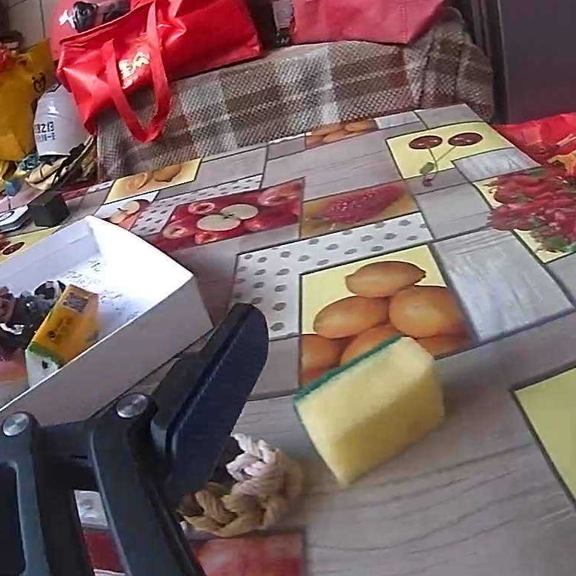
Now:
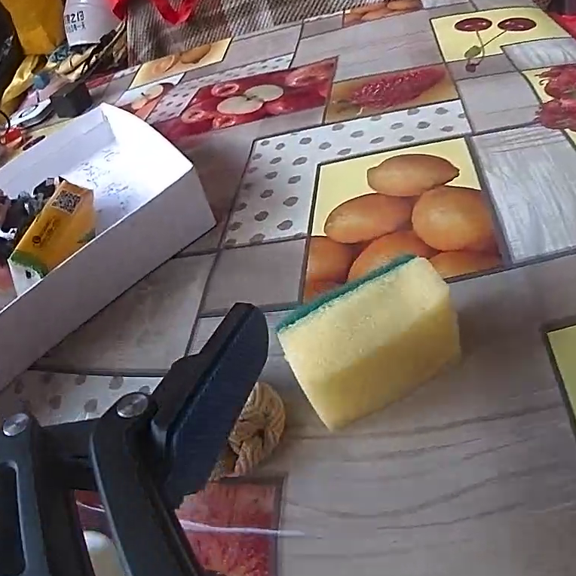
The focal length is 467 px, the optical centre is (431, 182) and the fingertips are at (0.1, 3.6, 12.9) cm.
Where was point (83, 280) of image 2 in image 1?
[97, 373]
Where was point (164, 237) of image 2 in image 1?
[168, 338]
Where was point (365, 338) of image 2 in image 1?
[369, 401]
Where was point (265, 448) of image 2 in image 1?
[287, 504]
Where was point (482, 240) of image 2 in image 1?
[452, 326]
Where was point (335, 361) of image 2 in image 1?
[346, 421]
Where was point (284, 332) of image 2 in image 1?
[302, 403]
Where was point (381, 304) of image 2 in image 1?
[380, 374]
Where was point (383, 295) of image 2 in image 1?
[380, 366]
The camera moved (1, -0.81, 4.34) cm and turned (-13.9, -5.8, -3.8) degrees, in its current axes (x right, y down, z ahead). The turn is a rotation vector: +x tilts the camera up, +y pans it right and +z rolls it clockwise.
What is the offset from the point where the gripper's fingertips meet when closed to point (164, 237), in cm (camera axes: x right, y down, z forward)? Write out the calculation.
Match in image 1: (168, 338)
Lens distortion: too large to triangulate
Estimated depth ≈ 23.1 cm
Right of the camera ≈ -15.1 cm
Down from the camera ≈ 3.1 cm
From the fingertips = (right, down, depth) - fingertips = (-15.1, 3.1, 23.1) - (0.1, 3.6, 12.9) = (-15.2, -0.5, 10.2) cm
Would the fingertips close on that exact spot? no
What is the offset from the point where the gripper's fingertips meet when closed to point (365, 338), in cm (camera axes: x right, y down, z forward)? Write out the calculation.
Match in image 1: (369, 401)
Lens distortion: too large to triangulate
Estimated depth ≈ 13.9 cm
Right of the camera ≈ -2.1 cm
Down from the camera ≈ 4.9 cm
From the fingertips = (right, down, depth) - fingertips = (-2.1, 4.9, 13.9) - (0.1, 3.6, 12.9) = (-2.2, 1.3, 1.0) cm
Would the fingertips close on that exact spot? maybe
